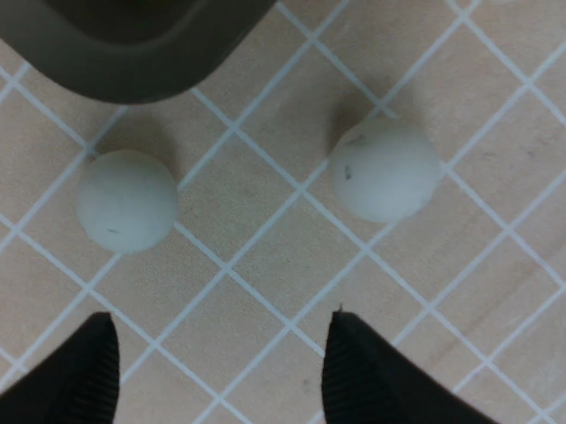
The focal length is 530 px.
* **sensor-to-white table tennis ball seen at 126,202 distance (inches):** 7
